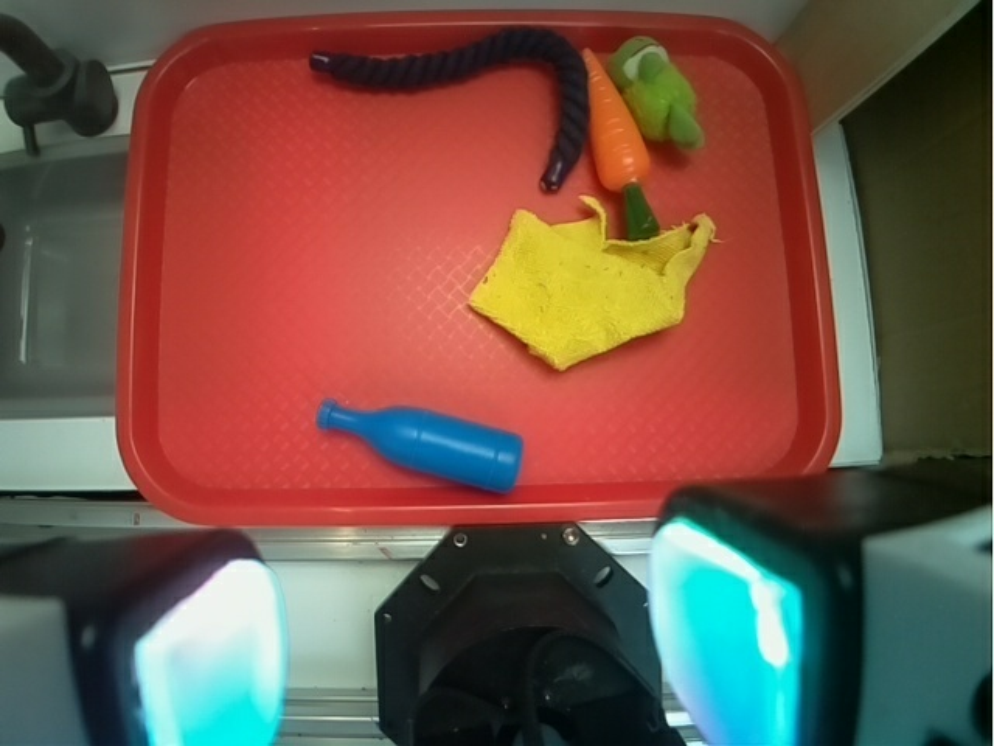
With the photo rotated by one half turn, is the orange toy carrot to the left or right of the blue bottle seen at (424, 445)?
Left
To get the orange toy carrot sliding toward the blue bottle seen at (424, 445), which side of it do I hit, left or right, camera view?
Right
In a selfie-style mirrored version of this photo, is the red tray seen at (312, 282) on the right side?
Yes
